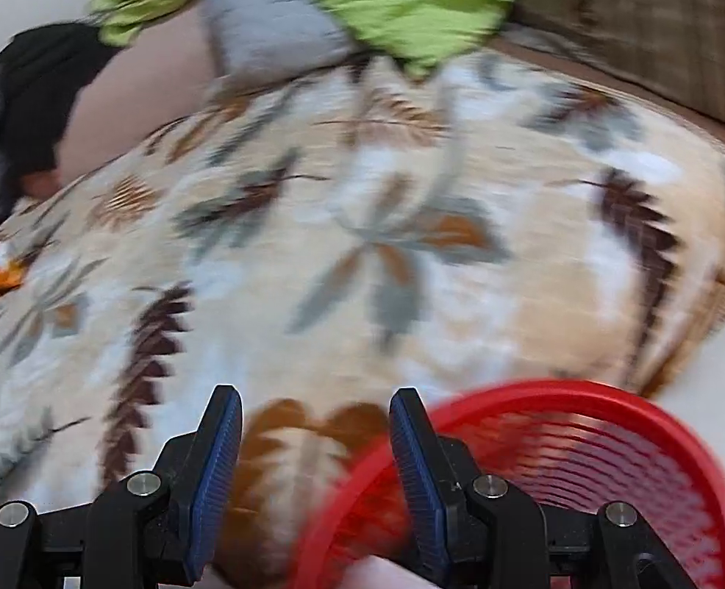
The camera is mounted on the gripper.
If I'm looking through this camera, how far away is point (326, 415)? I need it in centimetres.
24.8 cm
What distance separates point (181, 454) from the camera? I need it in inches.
3.4 in
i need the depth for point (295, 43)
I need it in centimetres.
58.8 cm
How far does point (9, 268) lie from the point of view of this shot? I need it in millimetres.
441 mm
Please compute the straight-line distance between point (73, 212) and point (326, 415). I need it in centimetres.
53.4 cm
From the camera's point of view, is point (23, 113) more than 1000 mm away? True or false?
false
